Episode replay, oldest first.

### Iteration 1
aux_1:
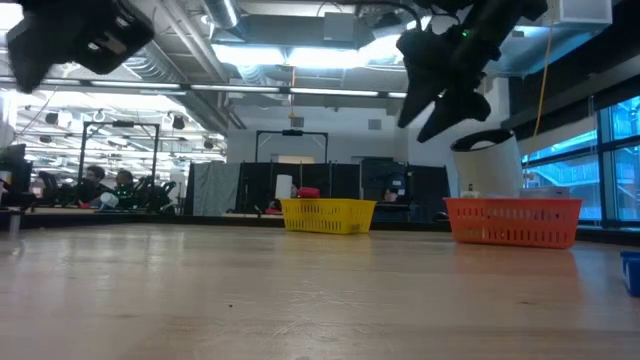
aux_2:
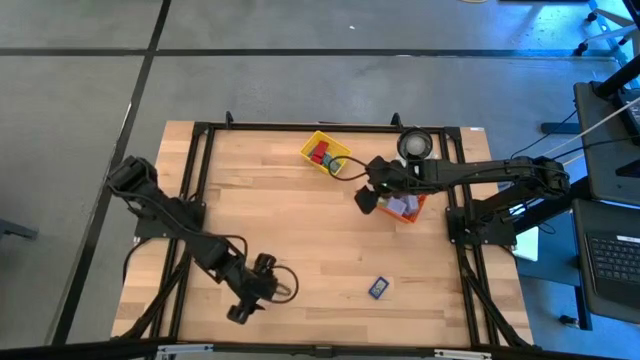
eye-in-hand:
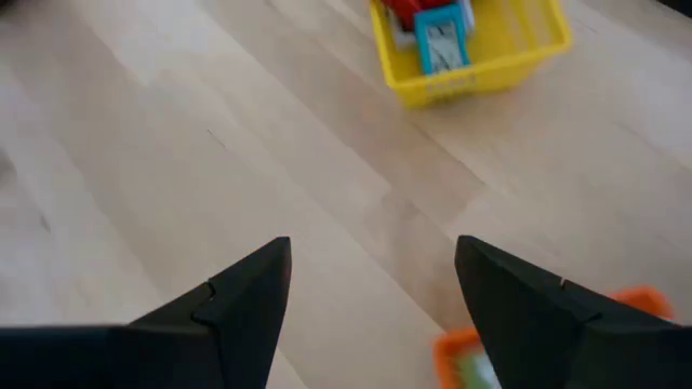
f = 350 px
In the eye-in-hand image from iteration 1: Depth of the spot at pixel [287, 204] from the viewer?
Its depth is about 27.4 centimetres.

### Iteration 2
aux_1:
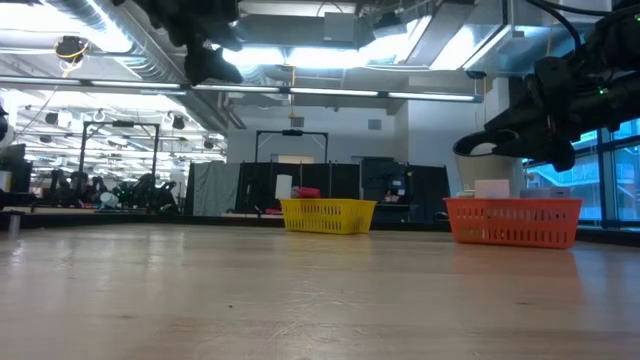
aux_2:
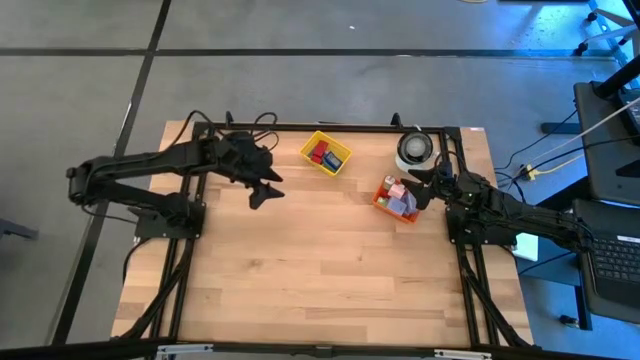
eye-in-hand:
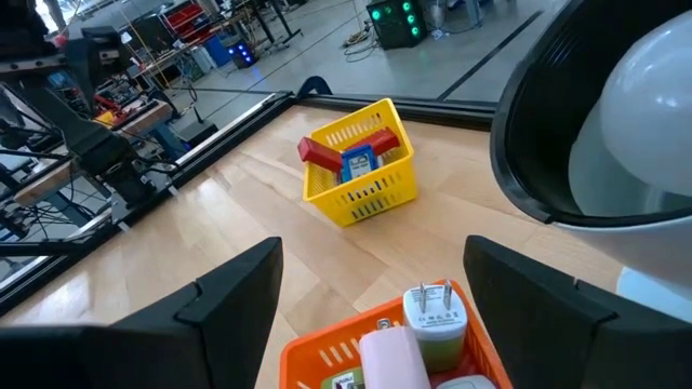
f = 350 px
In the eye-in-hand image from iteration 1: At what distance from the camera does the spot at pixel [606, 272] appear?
22.2 centimetres from the camera.
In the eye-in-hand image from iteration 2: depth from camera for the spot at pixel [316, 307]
Close to 30.4 centimetres.
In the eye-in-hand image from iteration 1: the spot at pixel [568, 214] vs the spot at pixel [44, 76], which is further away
I'd go with the spot at pixel [44, 76].
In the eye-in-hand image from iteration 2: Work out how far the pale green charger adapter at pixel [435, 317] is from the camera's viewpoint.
It's about 17.2 centimetres away.
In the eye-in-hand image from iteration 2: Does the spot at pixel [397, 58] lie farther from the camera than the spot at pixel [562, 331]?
Yes
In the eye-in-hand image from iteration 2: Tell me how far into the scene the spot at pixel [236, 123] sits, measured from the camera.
Close to 80.7 centimetres.
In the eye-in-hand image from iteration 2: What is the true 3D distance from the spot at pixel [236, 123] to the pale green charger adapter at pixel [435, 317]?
Best guess: 73.4 centimetres.
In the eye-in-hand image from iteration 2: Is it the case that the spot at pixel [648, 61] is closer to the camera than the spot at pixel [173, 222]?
Yes
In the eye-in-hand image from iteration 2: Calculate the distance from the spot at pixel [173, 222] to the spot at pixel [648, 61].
I'd say 60.9 centimetres.
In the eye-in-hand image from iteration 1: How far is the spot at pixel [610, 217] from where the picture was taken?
23.0 centimetres or so.
